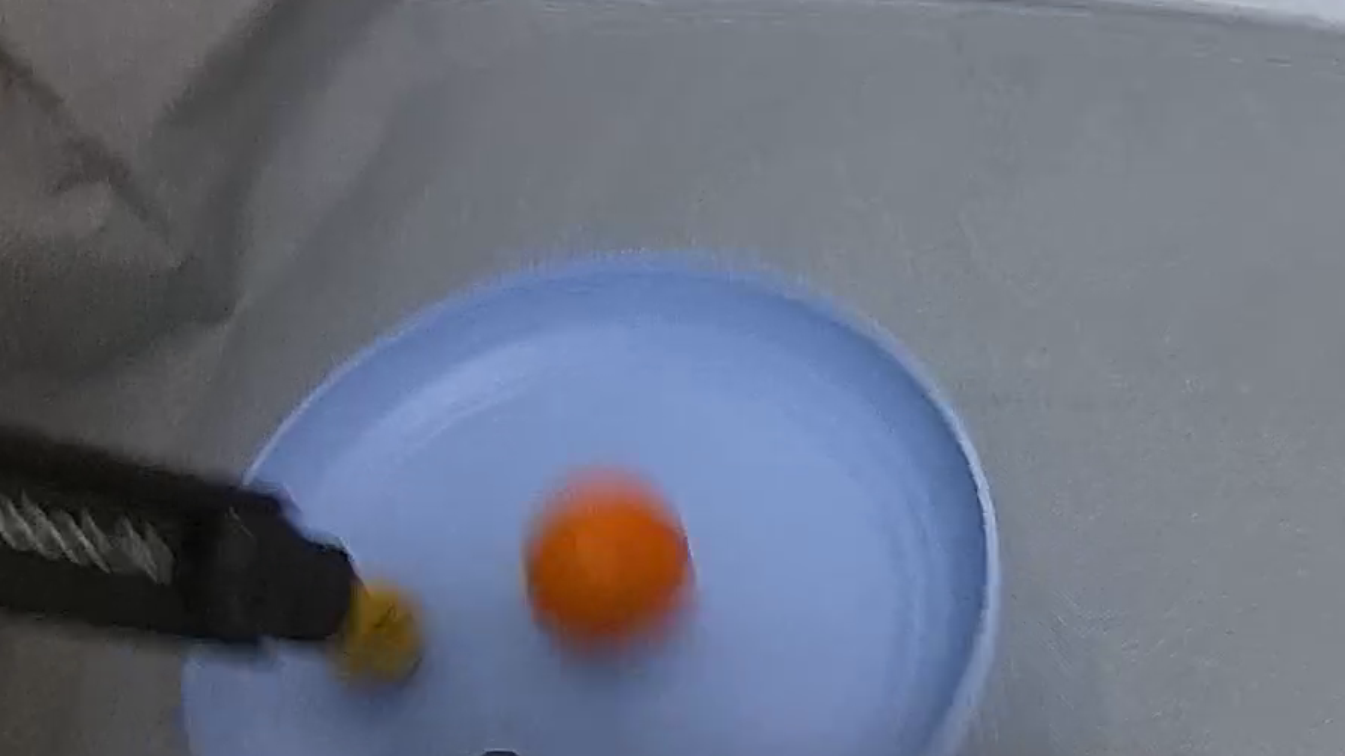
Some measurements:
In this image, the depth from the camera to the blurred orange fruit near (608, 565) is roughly 243 millimeters.
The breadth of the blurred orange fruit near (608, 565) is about 38 millimeters.
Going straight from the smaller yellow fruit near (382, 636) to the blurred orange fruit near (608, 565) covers 57 millimeters.
